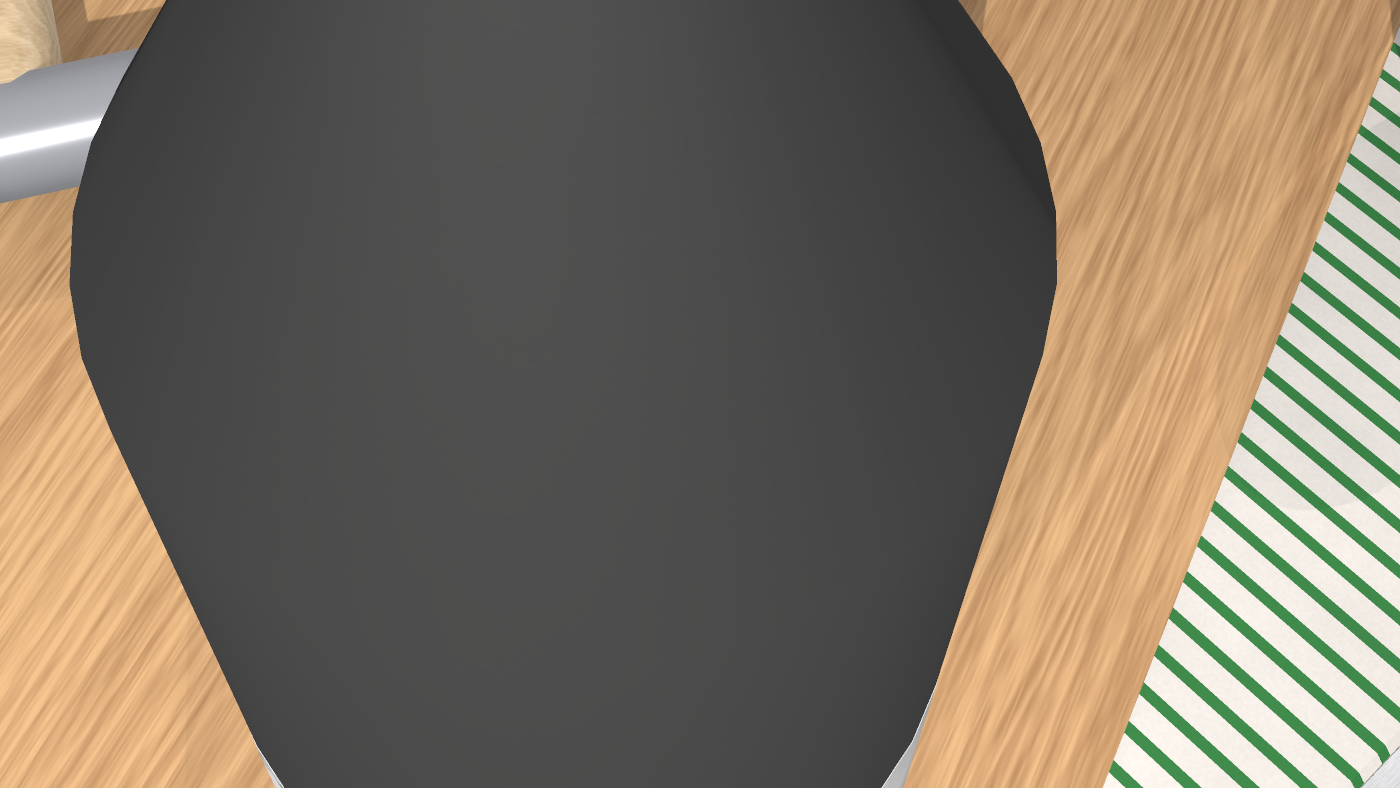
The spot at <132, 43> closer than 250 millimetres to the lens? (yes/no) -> no
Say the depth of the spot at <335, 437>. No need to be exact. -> 161 millimetres
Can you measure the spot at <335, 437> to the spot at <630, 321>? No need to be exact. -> 26 millimetres
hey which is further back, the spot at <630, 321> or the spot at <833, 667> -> the spot at <833, 667>
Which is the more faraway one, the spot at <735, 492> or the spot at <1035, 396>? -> the spot at <1035, 396>
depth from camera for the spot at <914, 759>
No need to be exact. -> 409 millimetres
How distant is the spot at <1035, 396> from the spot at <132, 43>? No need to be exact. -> 222 millimetres
